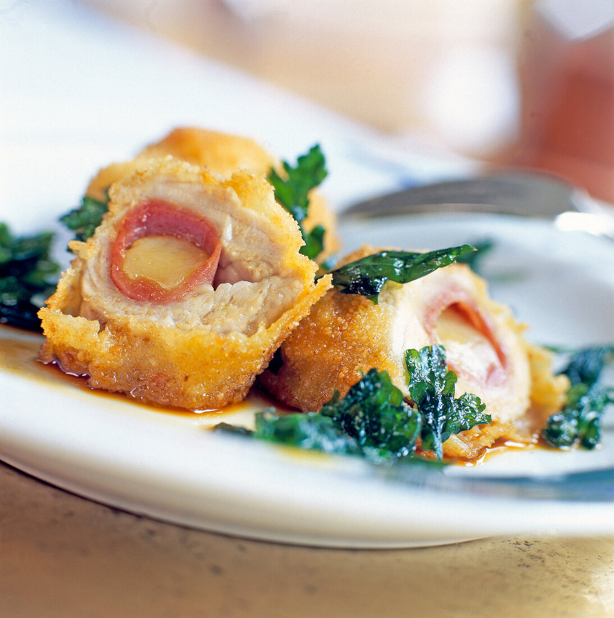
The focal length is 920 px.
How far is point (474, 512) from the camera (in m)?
0.124
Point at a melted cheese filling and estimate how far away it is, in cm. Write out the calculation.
Pixel: (163, 260)
Opposite edges: (123, 260), (208, 258)
Size in pixels = sqrt((208 - 123)**2 + (260 - 258)**2) = 85 px
Actual size ~ 1.6 cm
Depth = focal length * actual size / size in pixels = 920 * 1.6 / 85 = 17.3 cm
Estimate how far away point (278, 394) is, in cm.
17.3
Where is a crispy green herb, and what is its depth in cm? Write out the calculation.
Pixel: (381, 414)
Opposite edges: (216, 427), (477, 398)
Size in pixels = sqrt((477 - 216)**2 + (427 - 398)**2) = 263 px
Actual size ~ 4.4 cm
Depth = focal length * actual size / size in pixels = 920 * 4.4 / 263 = 15.4 cm
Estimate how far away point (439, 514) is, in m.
0.124
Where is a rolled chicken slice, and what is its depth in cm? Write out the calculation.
Pixel: (419, 326)
Opposite edges: (292, 334), (564, 378)
Size in pixels = sqrt((564 - 292)**2 + (378 - 334)**2) = 276 px
Actual size ~ 5.3 cm
Depth = focal length * actual size / size in pixels = 920 * 5.3 / 276 = 17.7 cm
